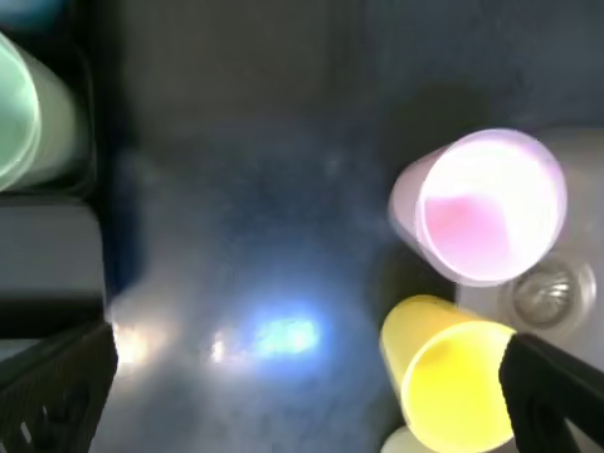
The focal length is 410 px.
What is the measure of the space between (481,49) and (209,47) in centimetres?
21.7

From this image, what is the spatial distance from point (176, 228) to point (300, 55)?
6.29 inches

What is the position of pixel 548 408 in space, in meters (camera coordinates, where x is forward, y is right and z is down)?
(0.075, 0.045, 0.033)

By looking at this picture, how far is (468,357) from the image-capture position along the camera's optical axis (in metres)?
0.272

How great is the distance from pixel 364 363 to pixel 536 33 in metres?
0.306

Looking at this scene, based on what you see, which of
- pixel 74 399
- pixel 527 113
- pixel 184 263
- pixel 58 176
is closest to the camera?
pixel 74 399

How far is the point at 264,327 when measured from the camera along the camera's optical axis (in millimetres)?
308

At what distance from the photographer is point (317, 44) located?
1.024 ft

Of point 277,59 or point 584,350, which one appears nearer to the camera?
point 277,59

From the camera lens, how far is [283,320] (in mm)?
310

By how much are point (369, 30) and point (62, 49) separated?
0.224 meters

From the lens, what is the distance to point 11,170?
0.202 m

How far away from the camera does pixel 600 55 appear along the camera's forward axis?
0.353 m

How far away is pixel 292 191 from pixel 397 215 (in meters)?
0.079

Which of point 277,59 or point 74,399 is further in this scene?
point 277,59

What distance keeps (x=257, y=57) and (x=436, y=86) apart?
0.143 m

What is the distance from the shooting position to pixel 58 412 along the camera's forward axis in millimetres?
85

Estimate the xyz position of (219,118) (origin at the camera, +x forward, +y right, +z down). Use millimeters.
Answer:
(300, -61, -80)

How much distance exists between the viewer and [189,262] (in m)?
0.296

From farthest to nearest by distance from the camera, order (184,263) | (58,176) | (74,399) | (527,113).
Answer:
(527,113) > (184,263) > (58,176) > (74,399)

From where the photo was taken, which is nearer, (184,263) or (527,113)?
(184,263)

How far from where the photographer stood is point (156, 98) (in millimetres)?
292

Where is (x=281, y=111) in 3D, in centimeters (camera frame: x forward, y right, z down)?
(30.8, -1.6, -8.7)
